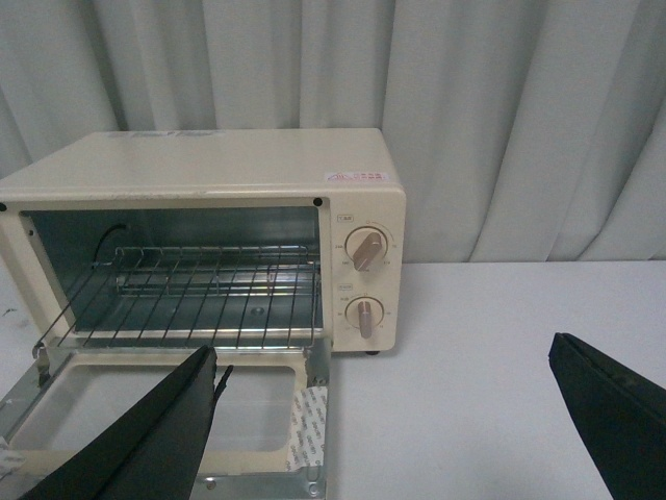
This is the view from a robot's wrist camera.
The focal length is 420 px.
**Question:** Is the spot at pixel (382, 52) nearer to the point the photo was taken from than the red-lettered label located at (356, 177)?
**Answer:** no

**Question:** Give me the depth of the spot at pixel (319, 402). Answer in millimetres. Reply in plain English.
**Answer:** Relative to the camera, the spot at pixel (319, 402) sits at a depth of 358 mm.

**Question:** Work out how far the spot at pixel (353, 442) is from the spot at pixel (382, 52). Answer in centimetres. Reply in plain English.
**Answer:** The 3D distance between the spot at pixel (353, 442) and the spot at pixel (382, 52) comes to 40.8 cm.

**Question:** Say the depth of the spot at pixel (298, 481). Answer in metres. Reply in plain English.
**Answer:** From the viewpoint of this photo, the spot at pixel (298, 481) is 0.305 m away.

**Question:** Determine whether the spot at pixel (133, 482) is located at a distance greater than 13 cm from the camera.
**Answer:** no

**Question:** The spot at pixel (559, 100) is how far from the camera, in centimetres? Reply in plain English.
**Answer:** Seen from the camera, the spot at pixel (559, 100) lies at a depth of 46.3 cm.

